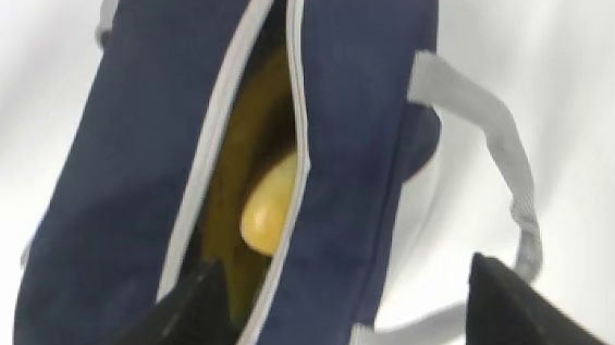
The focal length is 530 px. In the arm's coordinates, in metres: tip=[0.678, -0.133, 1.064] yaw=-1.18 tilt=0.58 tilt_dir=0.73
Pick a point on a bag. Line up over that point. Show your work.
Bag: at (359, 106)
Where the gripper would land: (420, 260)
Error right in the picture ≈ -0.010 m
Error up in the picture ≈ 0.065 m
Picture right, in the arm's axes = (cos(yaw), sin(yaw)) = (cos(-1.18), sin(-1.18)) = (0.381, -0.925)
Picture up, in the arm's axes = (-sin(yaw), cos(yaw)) = (0.925, 0.381)
Move = error right × picture right + error up × picture up = -0.010 × (0.381, -0.925) + 0.065 × (0.925, 0.381) = (0.056, 0.034) m
New position = tip + move = (0.678, -0.133) + (0.056, 0.034) = (0.734, -0.099) m
Distance to move = √(0.056² + 0.034²) = 0.066 m
Lined up already (within 0.02 m)? 0.066 ≥ 0.02, so no
